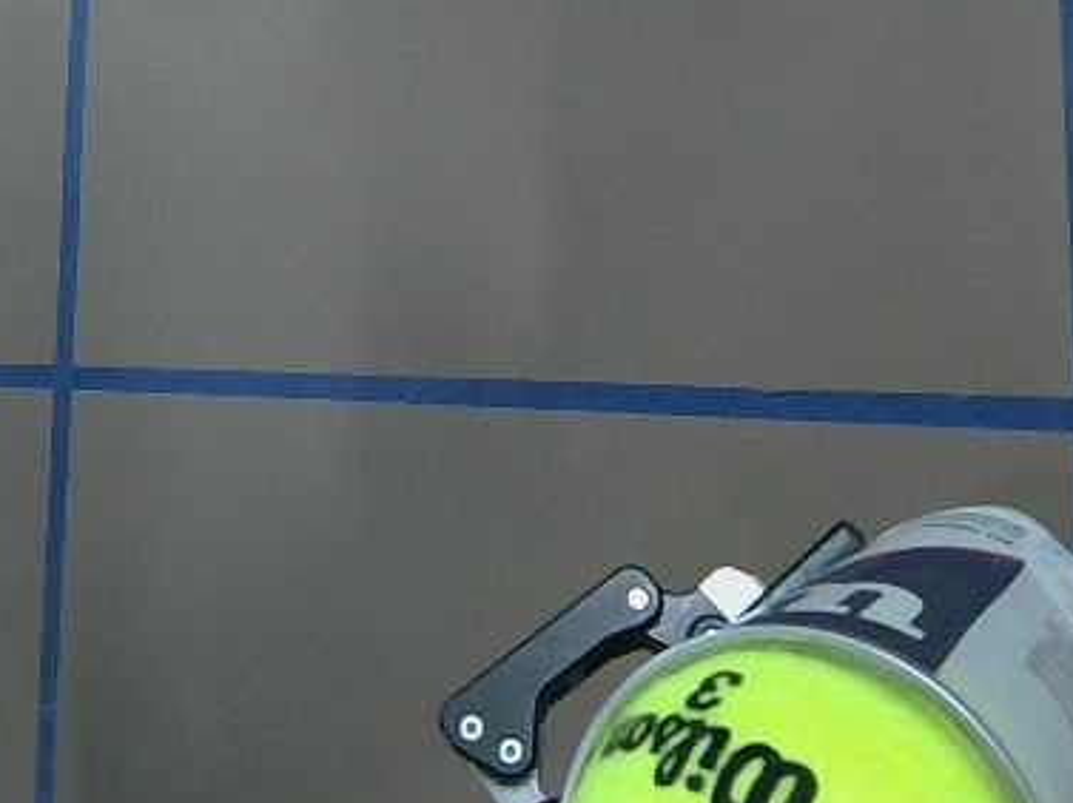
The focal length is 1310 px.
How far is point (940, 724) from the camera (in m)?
0.187
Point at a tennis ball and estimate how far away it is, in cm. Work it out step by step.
Location: (755, 784)
Opposite edges: (570, 778), (1003, 778)
Size in pixels = 1003 − 570 = 433 px
True size ≈ 6.1 cm
Distance from the camera = focal length × true size / size in pixels = 1310 × 6.1 / 433 = 18.5 cm
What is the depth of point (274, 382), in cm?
51.4
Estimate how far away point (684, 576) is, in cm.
43.4
